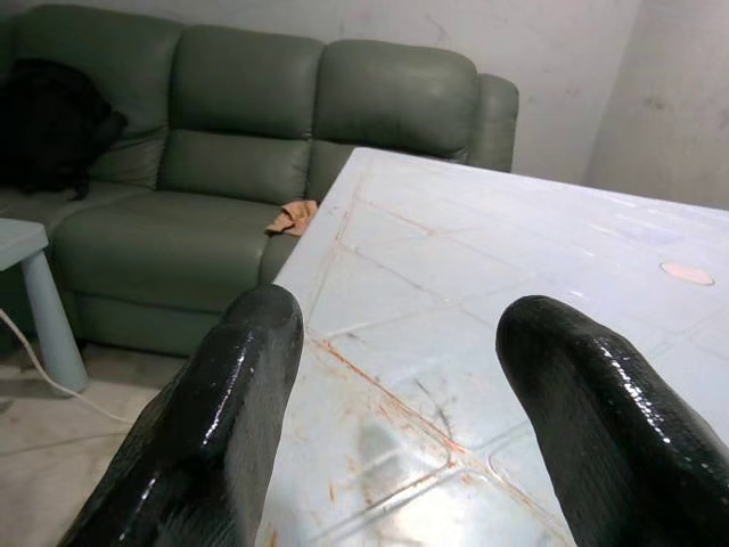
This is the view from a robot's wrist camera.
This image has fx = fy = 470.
Between the spot at (347, 284) and the spot at (512, 364), what's closest to the camera?
(A) the spot at (512, 364)
(B) the spot at (347, 284)

A

Between the spot at (497, 499) and the spot at (25, 284), what's closest to the camera?
(A) the spot at (25, 284)
(B) the spot at (497, 499)

B

Between the spot at (255, 342) and the spot at (336, 488), what's closest to the camera?
(A) the spot at (336, 488)
(B) the spot at (255, 342)

B

So how far away from us is the spot at (540, 254) in this picture?
(A) 1886mm
(B) 1201mm
(C) 487mm
(D) 765mm

C

Could you work out the distance between the spot at (497, 499) and the spot at (540, 254)?
(A) 545mm
(B) 336mm
(C) 207mm

B

